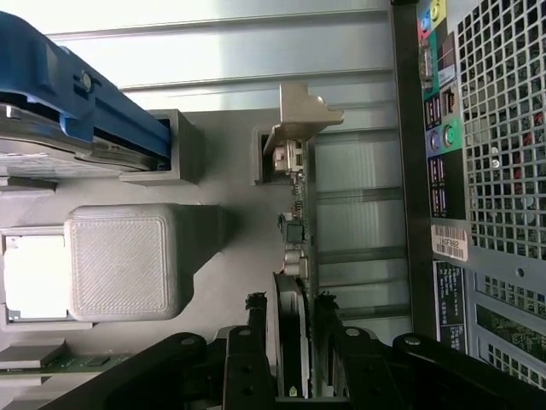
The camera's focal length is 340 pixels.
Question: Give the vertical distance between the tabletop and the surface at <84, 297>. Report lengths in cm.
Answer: 14.2

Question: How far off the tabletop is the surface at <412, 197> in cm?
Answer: 1.6

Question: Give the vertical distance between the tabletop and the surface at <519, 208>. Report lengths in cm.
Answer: 9.0

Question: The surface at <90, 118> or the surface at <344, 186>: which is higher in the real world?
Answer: surface at <90, 118>

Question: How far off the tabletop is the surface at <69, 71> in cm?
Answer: 13.4

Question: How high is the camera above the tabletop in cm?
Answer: 22.3

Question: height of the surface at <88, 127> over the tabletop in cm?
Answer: 12.1

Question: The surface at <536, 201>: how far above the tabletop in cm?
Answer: 9.9

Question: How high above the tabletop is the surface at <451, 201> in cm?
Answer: 4.1

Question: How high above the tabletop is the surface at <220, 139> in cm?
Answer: 0.0

